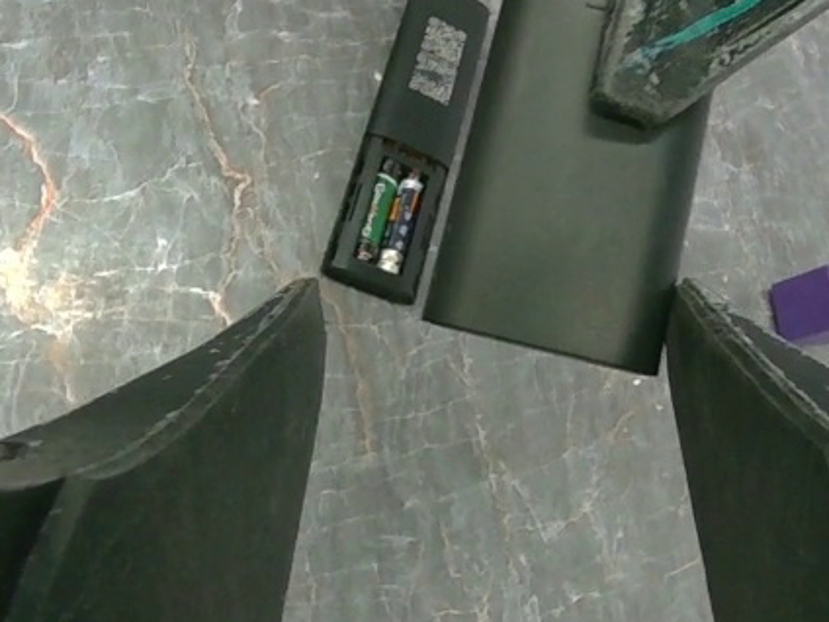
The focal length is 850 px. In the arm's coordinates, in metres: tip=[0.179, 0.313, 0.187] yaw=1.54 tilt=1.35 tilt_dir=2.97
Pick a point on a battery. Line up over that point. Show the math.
Battery: at (401, 225)
Spot straight below the gripper: (495, 293)
Gap right in the image ≈ 0.053 m (measured in the arm's xy plane; from this camera angle, the point appears left of the landing spot)
Gap up in the image ≈ 0.083 m
Image right, in the arm's axes = (cos(yaw), sin(yaw)) = (cos(1.54), sin(1.54)) = (0.031, 1.000)
Image up, in the arm's axes = (-sin(yaw), cos(yaw)) = (-1.000, 0.031)
Move = gap right * image right + gap up * image up = 0.053 * (0.031, 1.000) + 0.083 * (-1.000, 0.031) = (-0.081, 0.056) m
Target = tip + move = (0.179, 0.313) + (-0.081, 0.056) = (0.098, 0.369) m
Distance to move = sqrt((-0.081)^2 + 0.056^2) = 0.098 m
Lined up already (within 0.02 m)? 0.098 >= 0.02, so no
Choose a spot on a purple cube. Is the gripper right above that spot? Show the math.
Purple cube: at (822, 302)
Spot straight below the gripper: (495, 293)
Gap right in the image ≈ 0.268 m
Gap up in the image ≈ 0.078 m
Image right, in the arm's axes = (cos(yaw), sin(yaw)) = (cos(1.54), sin(1.54)) = (0.031, 1.000)
Image up, in the arm's axes = (-sin(yaw), cos(yaw)) = (-1.000, 0.031)
Move = gap right * image right + gap up * image up = 0.268 * (0.031, 1.000) + 0.078 * (-1.000, 0.031) = (-0.070, 0.270) m
Target = tip + move = (0.179, 0.313) + (-0.070, 0.270) = (0.109, 0.583) m
Distance to move = sqrt((-0.070)^2 + 0.270^2) = 0.279 m
Lined up (within 0.02 m)? 0.279 >= 0.02, so no
